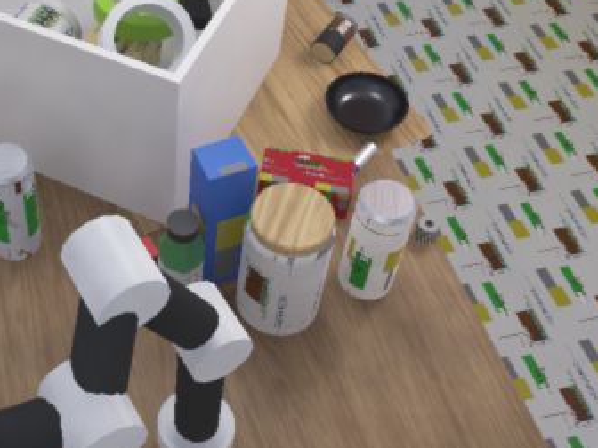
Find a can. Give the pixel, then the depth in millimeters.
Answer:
[376,239], 947 millimeters

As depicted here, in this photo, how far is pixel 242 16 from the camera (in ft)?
3.29

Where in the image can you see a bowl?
(367,102)

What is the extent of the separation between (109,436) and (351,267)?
17.09 inches

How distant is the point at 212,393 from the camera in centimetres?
81.4

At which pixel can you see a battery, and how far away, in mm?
(333, 38), 1211 mm

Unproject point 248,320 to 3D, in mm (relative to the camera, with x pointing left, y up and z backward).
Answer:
(50, -95, -989)

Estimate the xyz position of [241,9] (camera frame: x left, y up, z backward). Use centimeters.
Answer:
(5.5, 21.3, -98.8)

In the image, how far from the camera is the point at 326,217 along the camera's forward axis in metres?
0.90

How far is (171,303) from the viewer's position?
2.207ft

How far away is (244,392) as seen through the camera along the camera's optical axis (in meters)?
0.95

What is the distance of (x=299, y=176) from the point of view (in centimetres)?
106.2

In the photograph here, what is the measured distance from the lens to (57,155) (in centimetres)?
103.7

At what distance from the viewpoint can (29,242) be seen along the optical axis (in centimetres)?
98.7
